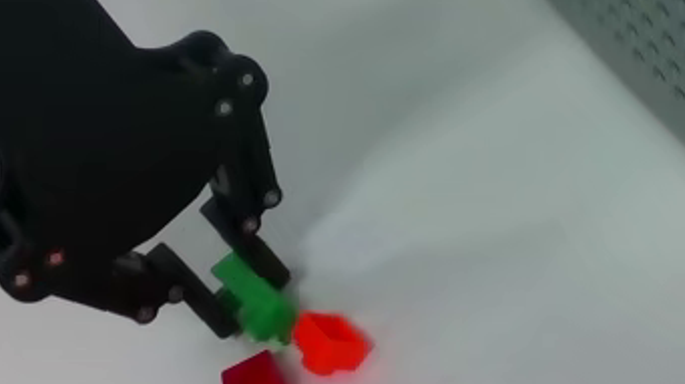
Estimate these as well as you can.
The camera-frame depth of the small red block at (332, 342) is 33.8 cm.
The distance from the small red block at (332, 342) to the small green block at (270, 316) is 2.5 cm.
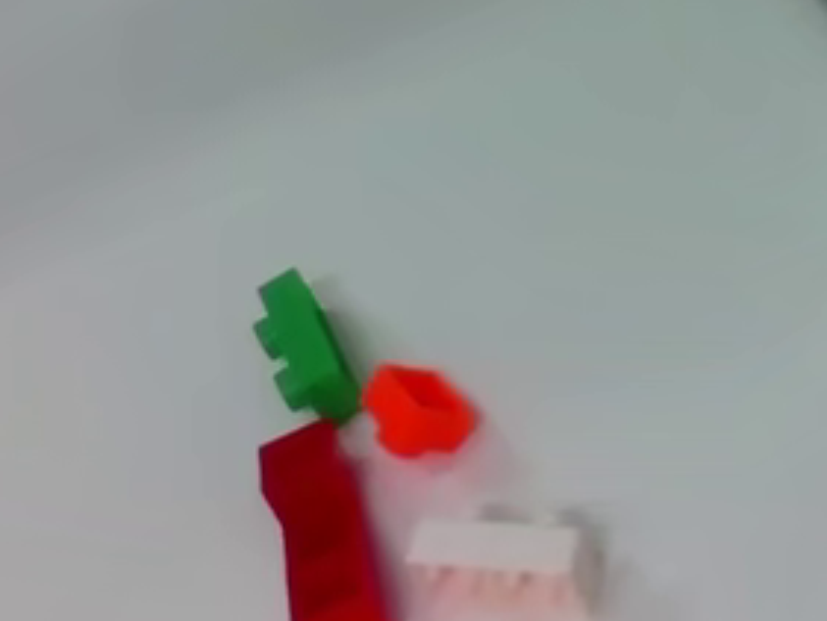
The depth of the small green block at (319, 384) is 35.2 cm.
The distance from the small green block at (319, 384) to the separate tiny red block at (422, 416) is 2.6 cm.
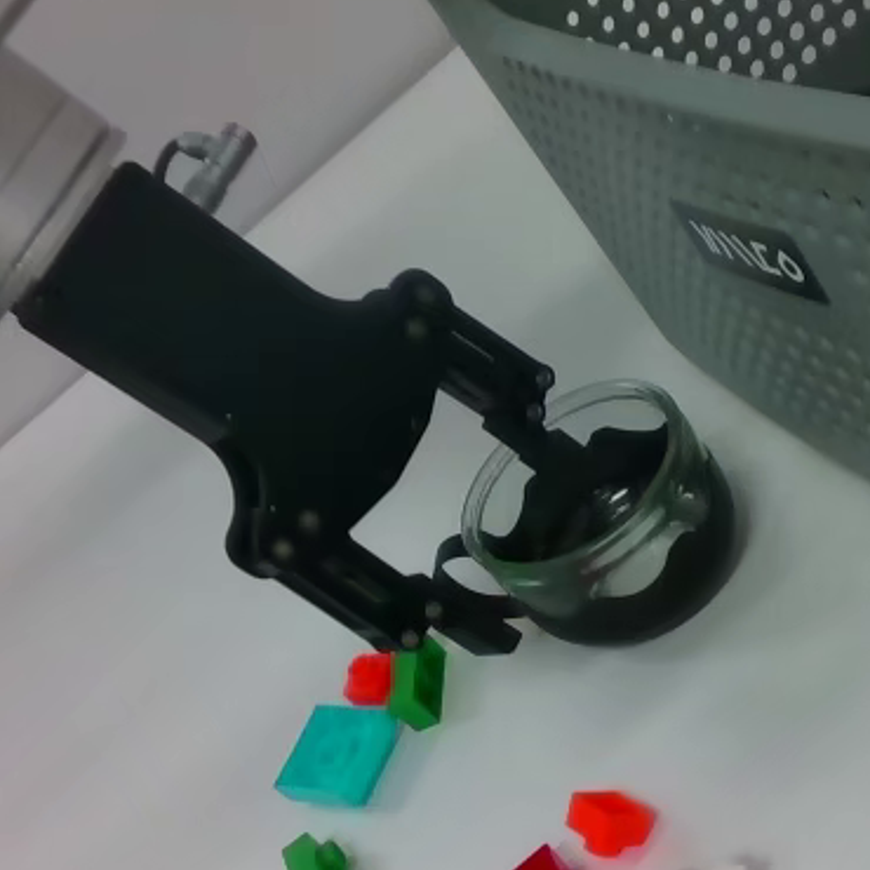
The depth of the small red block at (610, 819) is 36.3 cm.
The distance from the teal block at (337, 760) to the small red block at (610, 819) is 11.4 cm.
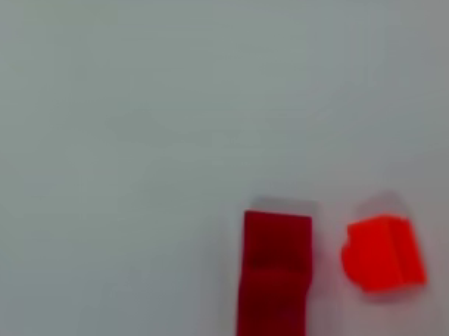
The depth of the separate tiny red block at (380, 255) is 19.3 cm.
